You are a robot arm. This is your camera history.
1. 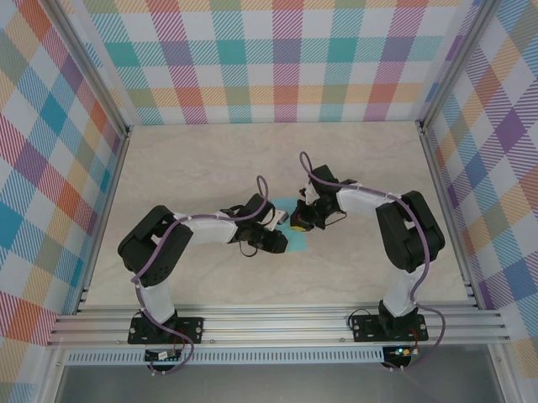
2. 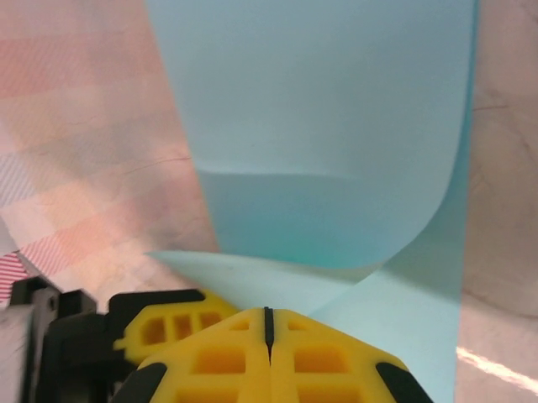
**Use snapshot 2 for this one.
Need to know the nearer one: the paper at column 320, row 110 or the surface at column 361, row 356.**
The surface at column 361, row 356.

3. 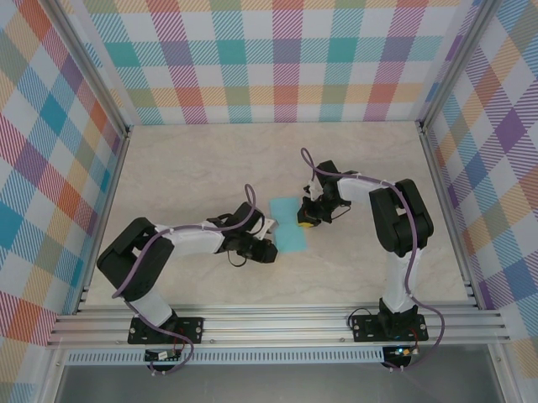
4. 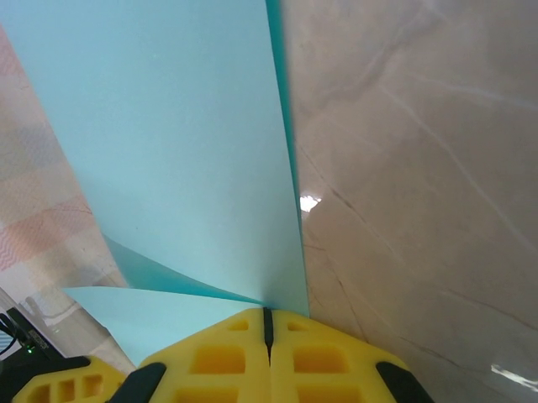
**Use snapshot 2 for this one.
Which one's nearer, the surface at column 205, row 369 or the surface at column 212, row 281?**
The surface at column 205, row 369.

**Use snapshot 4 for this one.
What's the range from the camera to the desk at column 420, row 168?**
~51 mm.

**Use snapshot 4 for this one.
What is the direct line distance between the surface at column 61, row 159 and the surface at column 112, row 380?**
~126 mm.

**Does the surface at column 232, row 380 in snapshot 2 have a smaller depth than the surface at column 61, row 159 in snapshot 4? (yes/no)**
Yes.

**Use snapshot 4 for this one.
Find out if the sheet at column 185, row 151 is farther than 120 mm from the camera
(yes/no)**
No.

